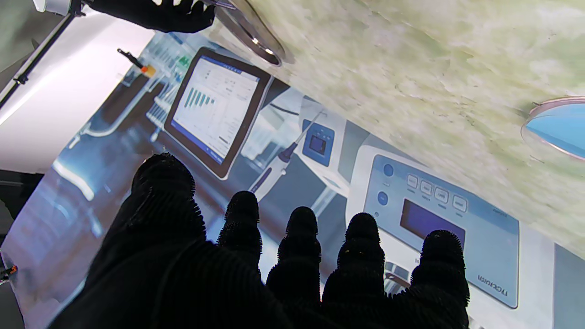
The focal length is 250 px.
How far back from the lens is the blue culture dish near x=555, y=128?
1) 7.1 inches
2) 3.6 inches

1

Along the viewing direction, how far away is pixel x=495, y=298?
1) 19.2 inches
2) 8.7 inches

1

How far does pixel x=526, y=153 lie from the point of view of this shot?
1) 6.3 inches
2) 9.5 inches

2

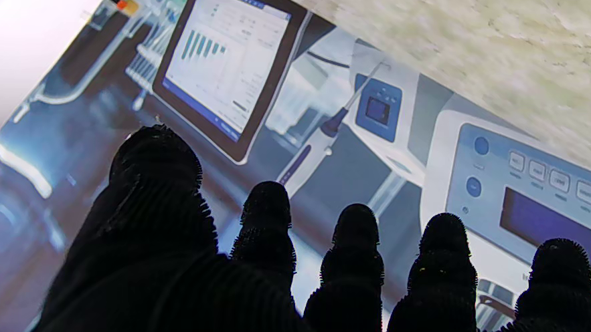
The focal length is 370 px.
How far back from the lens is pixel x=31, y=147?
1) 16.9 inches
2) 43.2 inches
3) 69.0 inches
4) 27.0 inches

2

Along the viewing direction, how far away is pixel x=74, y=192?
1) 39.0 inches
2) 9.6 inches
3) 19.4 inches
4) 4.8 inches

1

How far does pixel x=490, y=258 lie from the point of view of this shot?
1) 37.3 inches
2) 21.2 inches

2

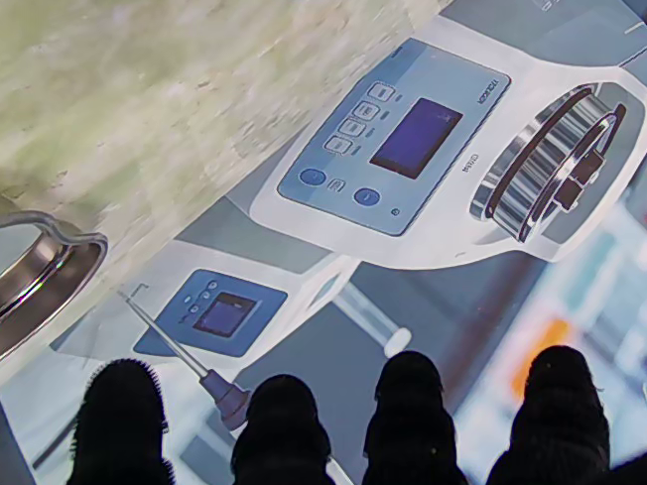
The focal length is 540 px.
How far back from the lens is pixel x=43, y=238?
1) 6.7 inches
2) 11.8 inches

2

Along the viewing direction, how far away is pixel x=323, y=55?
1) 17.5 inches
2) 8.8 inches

1

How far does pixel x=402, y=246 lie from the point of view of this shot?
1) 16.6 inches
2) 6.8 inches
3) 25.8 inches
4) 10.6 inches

3

